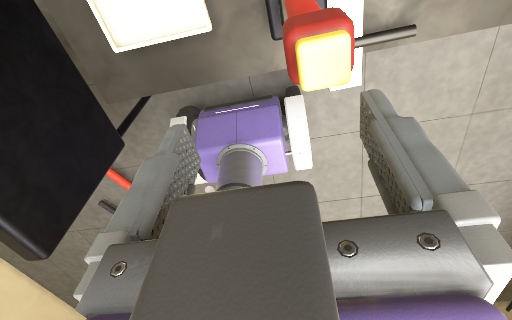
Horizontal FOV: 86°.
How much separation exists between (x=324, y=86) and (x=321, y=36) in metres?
0.026

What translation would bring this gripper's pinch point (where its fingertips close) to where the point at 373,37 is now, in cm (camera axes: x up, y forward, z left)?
(14.6, 21.1, -14.7)

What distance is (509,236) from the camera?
1.888 metres

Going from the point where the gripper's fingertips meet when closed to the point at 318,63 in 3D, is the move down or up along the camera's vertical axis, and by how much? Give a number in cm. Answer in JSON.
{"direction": "up", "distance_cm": 3.3}

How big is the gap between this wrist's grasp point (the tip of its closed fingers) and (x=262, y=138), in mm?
861

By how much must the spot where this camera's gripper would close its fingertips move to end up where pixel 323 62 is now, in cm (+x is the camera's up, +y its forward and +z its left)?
(3.3, -1.3, -2.6)

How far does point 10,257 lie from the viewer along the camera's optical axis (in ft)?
7.554

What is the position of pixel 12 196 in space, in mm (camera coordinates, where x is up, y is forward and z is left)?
(-70, 528, 466)

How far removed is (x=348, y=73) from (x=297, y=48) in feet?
0.101

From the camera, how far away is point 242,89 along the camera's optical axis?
4.179 feet

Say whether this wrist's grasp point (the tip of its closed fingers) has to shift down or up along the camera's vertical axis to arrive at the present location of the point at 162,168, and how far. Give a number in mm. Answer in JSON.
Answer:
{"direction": "down", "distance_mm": 21}

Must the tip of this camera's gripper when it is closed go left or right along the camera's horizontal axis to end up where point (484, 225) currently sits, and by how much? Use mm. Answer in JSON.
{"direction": "right", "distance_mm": 51}

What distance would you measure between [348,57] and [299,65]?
0.083ft

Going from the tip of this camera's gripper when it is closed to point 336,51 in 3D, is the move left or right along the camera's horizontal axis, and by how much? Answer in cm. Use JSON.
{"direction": "right", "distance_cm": 3.2}

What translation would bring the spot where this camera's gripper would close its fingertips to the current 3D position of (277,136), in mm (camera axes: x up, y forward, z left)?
(68, 849, -69)

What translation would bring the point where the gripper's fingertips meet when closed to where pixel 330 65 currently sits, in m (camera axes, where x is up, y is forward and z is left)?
(0.032, -0.012, -0.030)

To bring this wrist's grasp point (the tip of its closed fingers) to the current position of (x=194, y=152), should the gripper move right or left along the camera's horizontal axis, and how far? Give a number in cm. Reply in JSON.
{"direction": "left", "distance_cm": 4.6}

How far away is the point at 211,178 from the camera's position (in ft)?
3.706

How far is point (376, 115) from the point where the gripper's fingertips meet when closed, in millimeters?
56

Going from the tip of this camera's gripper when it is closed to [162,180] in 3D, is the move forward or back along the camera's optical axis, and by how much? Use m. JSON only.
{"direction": "back", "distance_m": 0.037}
